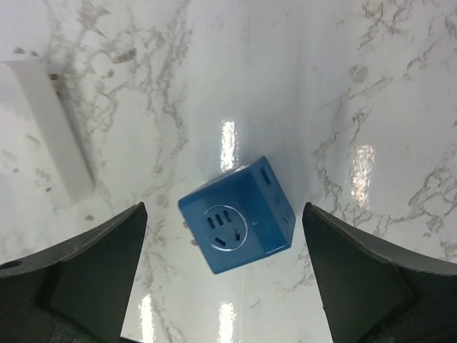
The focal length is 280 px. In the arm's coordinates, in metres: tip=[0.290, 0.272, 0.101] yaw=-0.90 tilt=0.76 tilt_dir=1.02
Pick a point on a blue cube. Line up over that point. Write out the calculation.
Blue cube: at (238, 216)
Where the gripper would land: (238, 197)
Error right in the image ≈ 0.001 m
Error up in the image ≈ -0.012 m
Image right, in the arm's axes = (cos(yaw), sin(yaw)) = (cos(-0.90), sin(-0.90)) = (0.622, -0.783)
Image up, in the arm's axes = (-sin(yaw), cos(yaw)) = (0.783, 0.622)
Move = error right · image right + error up · image up = 0.001 · (0.622, -0.783) + (-0.012) · (0.783, 0.622) = (-0.009, -0.008) m
Goal = tip + move = (0.290, 0.272) + (-0.009, -0.008) = (0.281, 0.264) m
Distance to move = √((-0.009)² + (-0.008)²) = 0.012 m
Lined up to begin with (within 0.02 m)? 0.012 < 0.02, so yes
